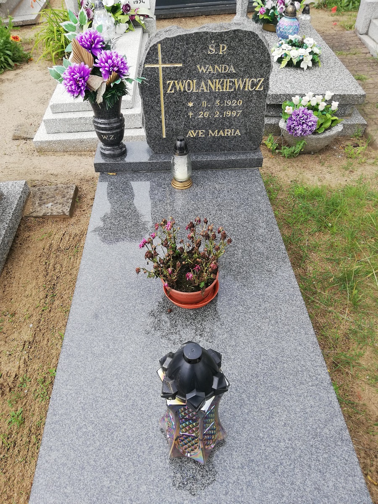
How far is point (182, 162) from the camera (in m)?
1.769
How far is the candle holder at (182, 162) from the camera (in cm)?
182.1
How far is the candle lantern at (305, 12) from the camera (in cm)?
398.2
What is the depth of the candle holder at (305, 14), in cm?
398.2
